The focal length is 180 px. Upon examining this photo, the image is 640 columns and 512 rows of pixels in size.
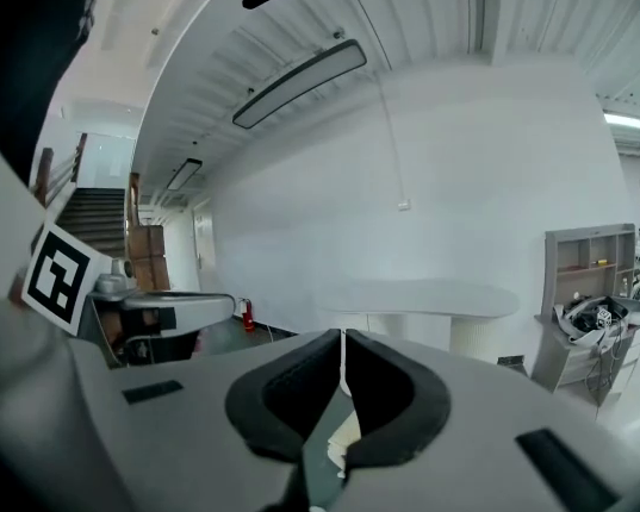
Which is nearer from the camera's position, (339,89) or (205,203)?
(339,89)

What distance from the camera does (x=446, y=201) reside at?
97.8 centimetres

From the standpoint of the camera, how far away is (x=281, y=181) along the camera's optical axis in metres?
1.793

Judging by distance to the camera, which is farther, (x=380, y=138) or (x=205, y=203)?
(x=205, y=203)

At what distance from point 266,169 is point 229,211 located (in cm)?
92.7

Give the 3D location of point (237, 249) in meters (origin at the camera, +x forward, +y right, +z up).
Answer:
(2.402, -1.130, 0.077)

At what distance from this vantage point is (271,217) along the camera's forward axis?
1.939 metres

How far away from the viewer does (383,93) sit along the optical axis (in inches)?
42.31

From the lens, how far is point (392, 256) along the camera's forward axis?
125.2 centimetres

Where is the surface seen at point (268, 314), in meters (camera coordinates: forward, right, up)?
(2.205, -0.642, -0.736)

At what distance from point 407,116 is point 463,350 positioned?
1563 millimetres

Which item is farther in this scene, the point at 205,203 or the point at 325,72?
the point at 205,203

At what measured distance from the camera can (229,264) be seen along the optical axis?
2594 millimetres

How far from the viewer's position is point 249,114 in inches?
45.62

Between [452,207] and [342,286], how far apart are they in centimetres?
104.9

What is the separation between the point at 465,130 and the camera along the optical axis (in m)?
0.803

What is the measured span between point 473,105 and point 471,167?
487 millimetres
